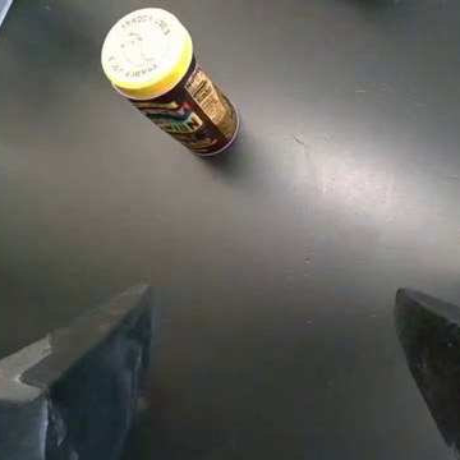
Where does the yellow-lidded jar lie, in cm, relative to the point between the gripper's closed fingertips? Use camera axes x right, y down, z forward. (-5.5, -10.4, 11.2)
